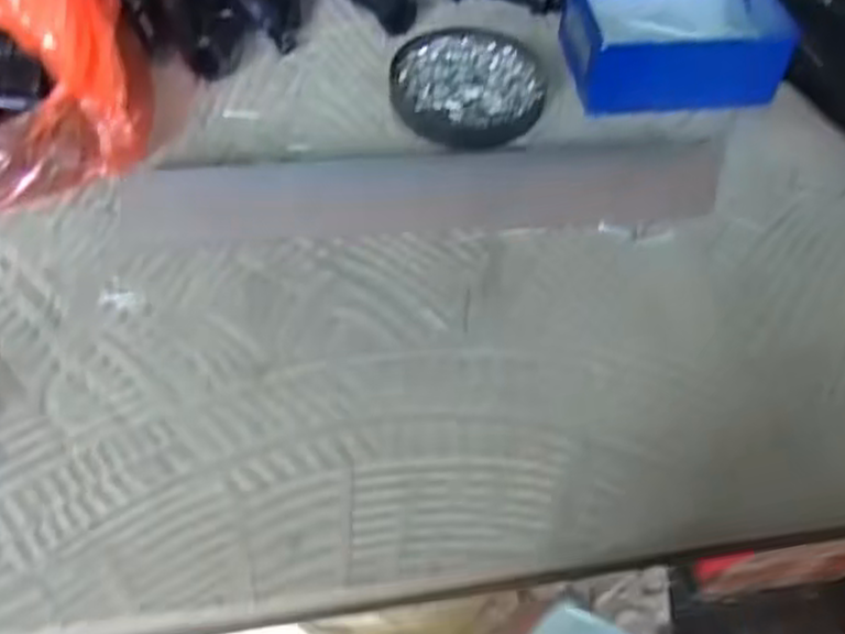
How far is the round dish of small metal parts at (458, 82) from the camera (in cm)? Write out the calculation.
Endpoints: (389, 88), (546, 88)
Physical size ≈ 8.8 cm
Size in pixels = 546 − 389 = 157 px
Focal length ≈ 860 px
Distance from the camera = focal length × physical size / size in pixels = 860 × 8.8 / 157 = 48.2 cm
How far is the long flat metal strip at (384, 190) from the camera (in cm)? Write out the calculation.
Endpoints: (119, 213), (717, 182)
Physical size ≈ 30.1 cm
Size in pixels = √((717 − 119)² + (213 − 182)²) = 599 px
Distance from the camera = focal length × physical size / size in pixels = 860 × 30.1 / 599 = 43.2 cm
